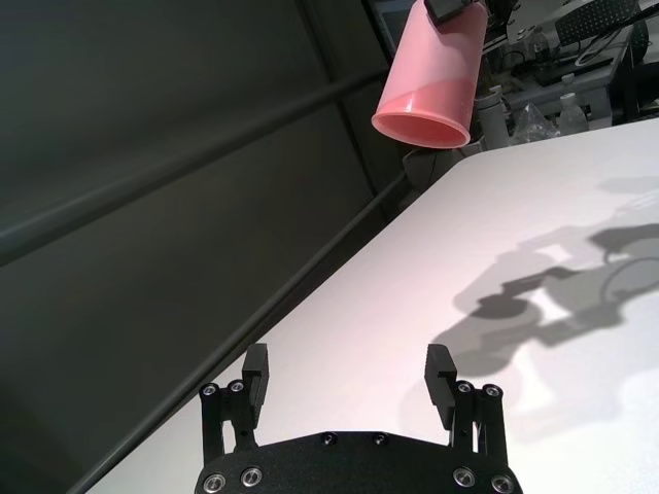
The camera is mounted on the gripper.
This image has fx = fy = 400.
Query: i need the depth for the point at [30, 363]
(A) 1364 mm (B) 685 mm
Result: B
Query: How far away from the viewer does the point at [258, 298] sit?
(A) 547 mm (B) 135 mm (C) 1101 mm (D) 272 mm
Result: C
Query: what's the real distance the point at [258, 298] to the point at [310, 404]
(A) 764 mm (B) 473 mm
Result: A
